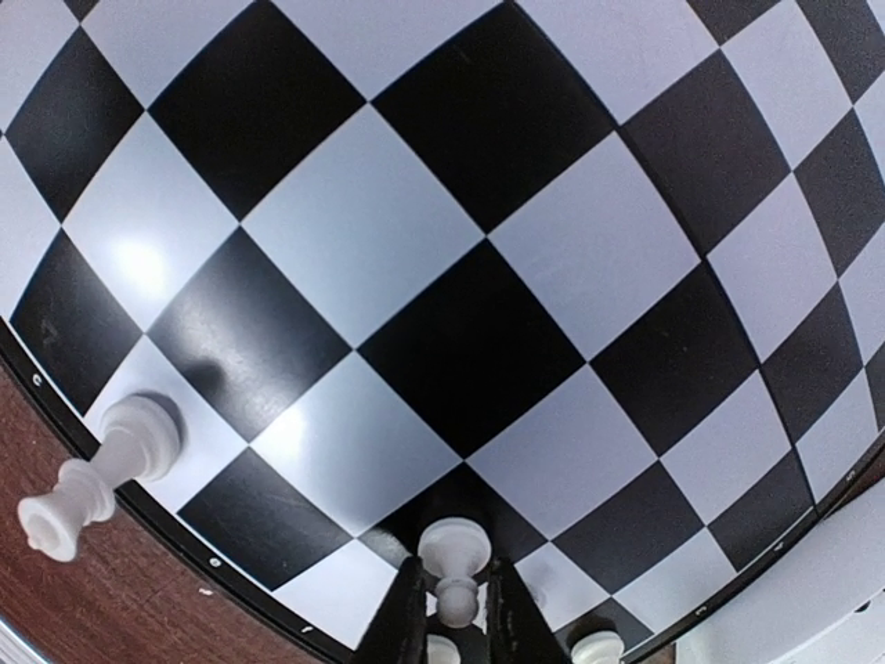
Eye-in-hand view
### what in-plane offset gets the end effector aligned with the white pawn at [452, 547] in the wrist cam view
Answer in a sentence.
To aim the arm at the white pawn at [452, 547], jog it 1 mm to the left and 10 mm up.

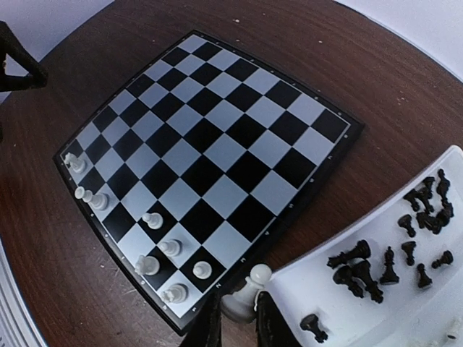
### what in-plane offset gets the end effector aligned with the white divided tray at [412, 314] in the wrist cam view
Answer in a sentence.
To aim the arm at the white divided tray, jog it 176 mm to the right and 113 mm down.

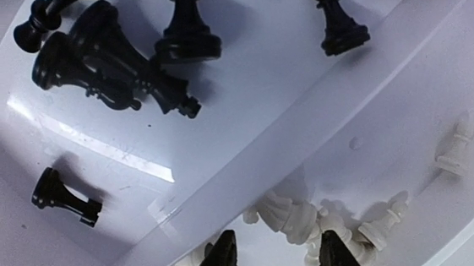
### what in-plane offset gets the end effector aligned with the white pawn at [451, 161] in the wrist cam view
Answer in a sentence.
To aim the arm at the white pawn at [451, 161], jog it 76 mm to the right and 16 mm up.

